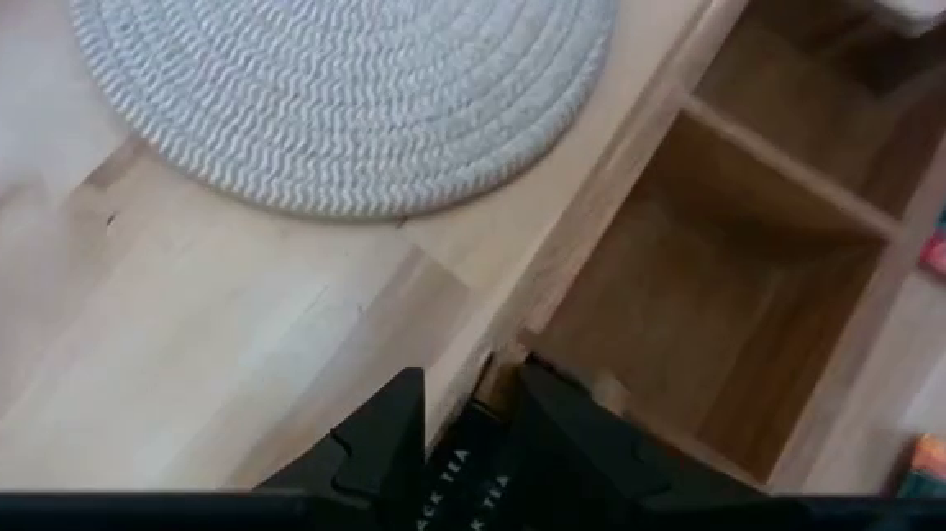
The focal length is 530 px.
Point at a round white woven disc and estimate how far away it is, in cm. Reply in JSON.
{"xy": [343, 107], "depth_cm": 17.8}
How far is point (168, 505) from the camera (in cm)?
3.5
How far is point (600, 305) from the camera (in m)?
0.170
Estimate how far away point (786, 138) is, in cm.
18.3
